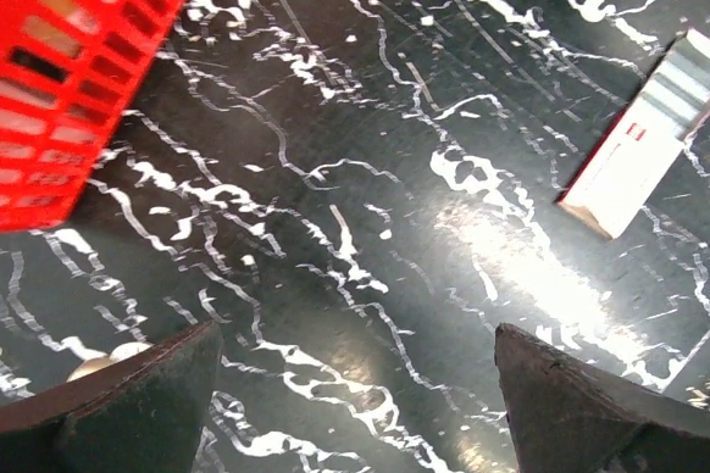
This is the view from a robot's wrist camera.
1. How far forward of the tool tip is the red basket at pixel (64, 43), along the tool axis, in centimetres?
14.8 cm
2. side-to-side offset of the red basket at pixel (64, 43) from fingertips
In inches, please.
left by 5.6 in
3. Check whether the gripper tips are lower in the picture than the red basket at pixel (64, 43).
yes
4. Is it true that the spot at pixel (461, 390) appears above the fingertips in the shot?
no
